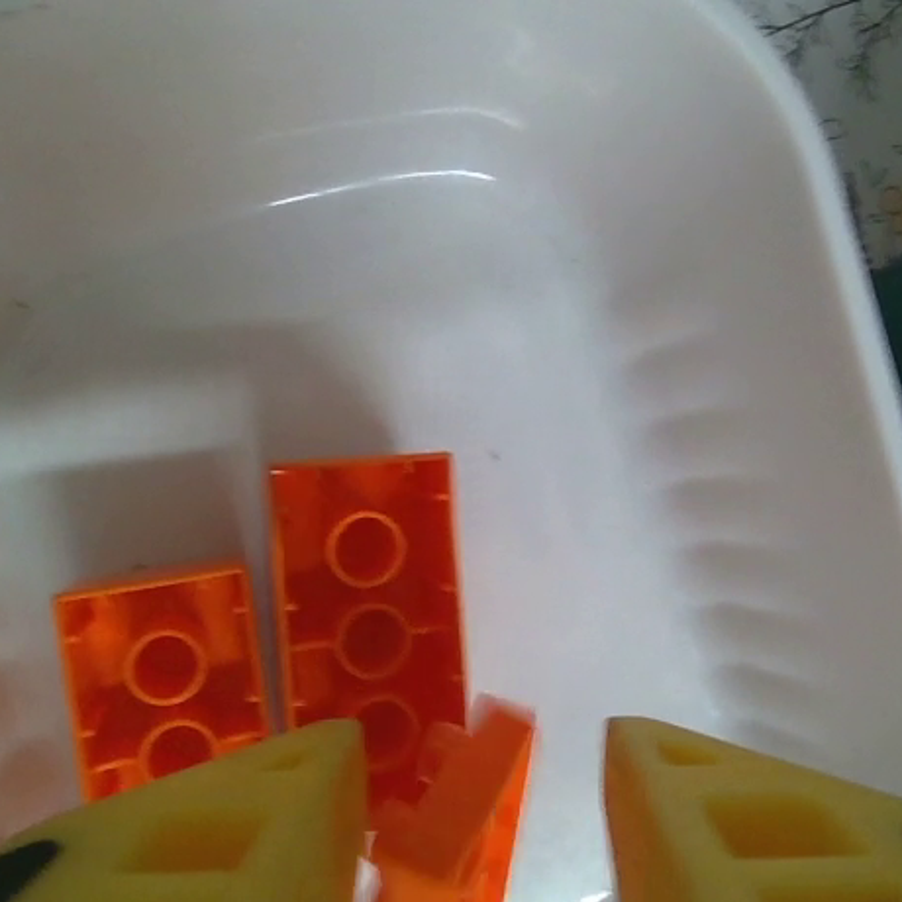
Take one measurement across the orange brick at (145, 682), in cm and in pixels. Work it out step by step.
Physical span ≈ 3.1 cm
Edge pixels: (69, 695), (257, 665)
Apparent span = √((257 − 69)² + (695 − 665)²) = 190 px
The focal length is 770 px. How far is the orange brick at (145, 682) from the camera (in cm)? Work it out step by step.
Depth = focal length × physical span / apparent span = 770 × 3.1 / 190 = 12.6 cm
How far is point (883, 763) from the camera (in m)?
0.149
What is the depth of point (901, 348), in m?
0.168
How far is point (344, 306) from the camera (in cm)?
16.1
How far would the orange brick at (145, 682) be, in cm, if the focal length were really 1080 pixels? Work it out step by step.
Depth = focal length × physical span / apparent span = 1080 × 3.1 / 190 = 17.6 cm
